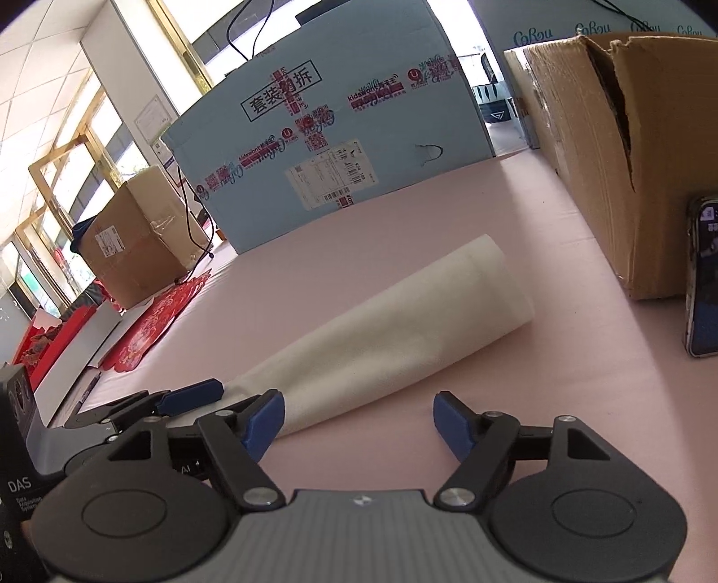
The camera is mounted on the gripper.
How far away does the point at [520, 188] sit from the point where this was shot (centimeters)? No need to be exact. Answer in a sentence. Looking through the camera, the point at [520, 188] is about 30 cm away.
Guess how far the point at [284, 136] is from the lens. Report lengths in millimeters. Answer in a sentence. The point at [284, 136] is at a depth of 426 mm.
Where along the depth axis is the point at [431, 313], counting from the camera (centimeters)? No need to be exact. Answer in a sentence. The distance between the lens and the point at [431, 313] is 17 cm.
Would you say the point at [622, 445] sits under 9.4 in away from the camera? yes
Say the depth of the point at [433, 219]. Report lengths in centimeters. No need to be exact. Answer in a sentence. The point at [433, 219] sits 32 cm from the camera.
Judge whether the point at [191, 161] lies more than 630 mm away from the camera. no
